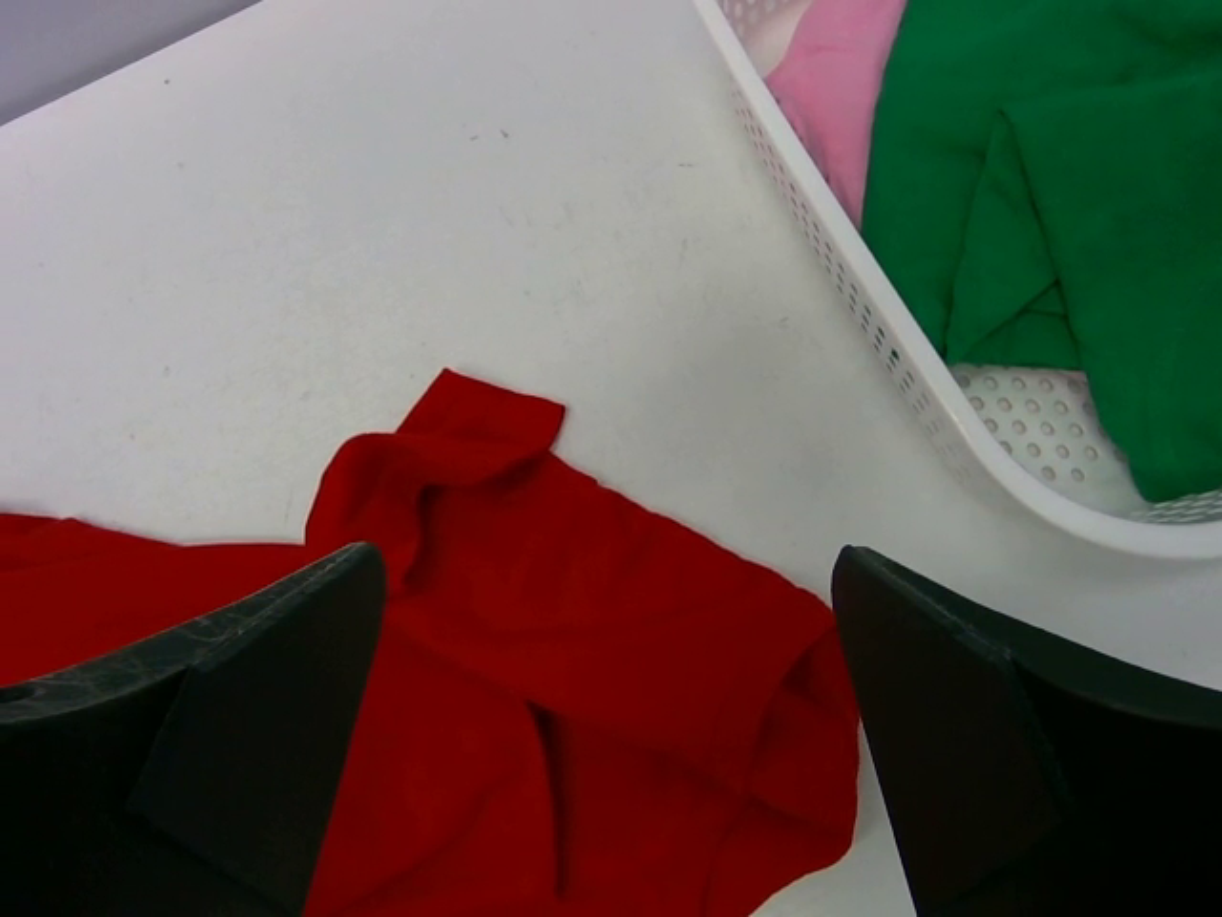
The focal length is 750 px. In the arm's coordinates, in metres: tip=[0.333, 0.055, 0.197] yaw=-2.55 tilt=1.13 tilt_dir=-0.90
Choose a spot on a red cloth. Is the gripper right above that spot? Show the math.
Red cloth: pixel (608, 721)
Where the gripper would land: (665, 603)
Gap right in the picture ≈ -0.022 m
Gap up in the picture ≈ -0.048 m
Picture right, in the arm's axes = (cos(yaw), sin(yaw)) = (cos(-2.55), sin(-2.55)) = (-0.830, -0.558)
Picture up, in the arm's axes = (-sin(yaw), cos(yaw)) = (0.558, -0.830)
Move = gap right × picture right + gap up × picture up = -0.022 × (-0.830, -0.558) + (-0.048) × (0.558, -0.830) = (-0.009, 0.052) m
Target = tip + move = (0.333, 0.055) + (-0.009, 0.052) = (0.324, 0.107) m
Length of the move = √((-0.009)² + 0.052²) = 0.053 m
Lined up (within 0.02 m)? 0.053 ≥ 0.02, so no
